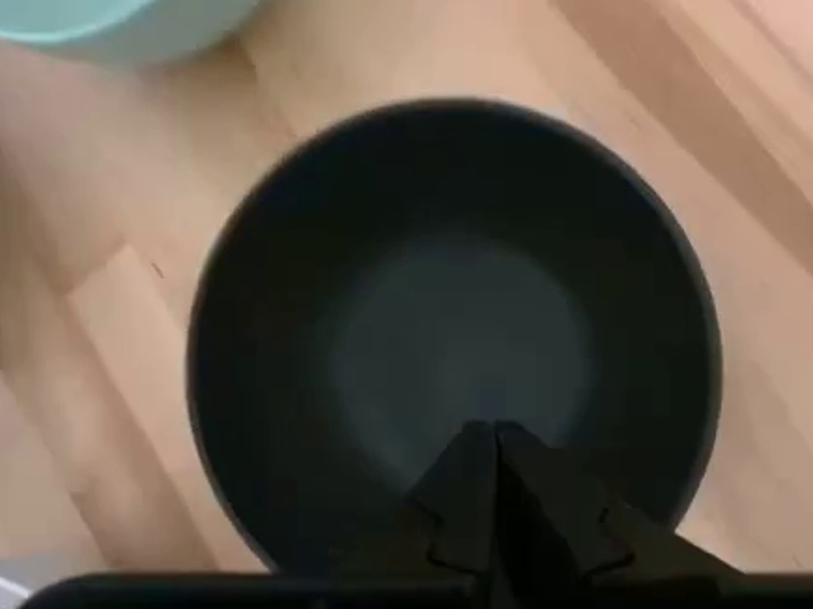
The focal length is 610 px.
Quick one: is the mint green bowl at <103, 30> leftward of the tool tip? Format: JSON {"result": true}
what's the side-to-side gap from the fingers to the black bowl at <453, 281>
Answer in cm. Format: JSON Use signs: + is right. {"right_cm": -0.7}
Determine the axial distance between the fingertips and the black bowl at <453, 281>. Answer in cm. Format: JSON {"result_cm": 12.3}
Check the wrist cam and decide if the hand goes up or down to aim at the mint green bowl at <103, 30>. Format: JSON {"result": "up"}
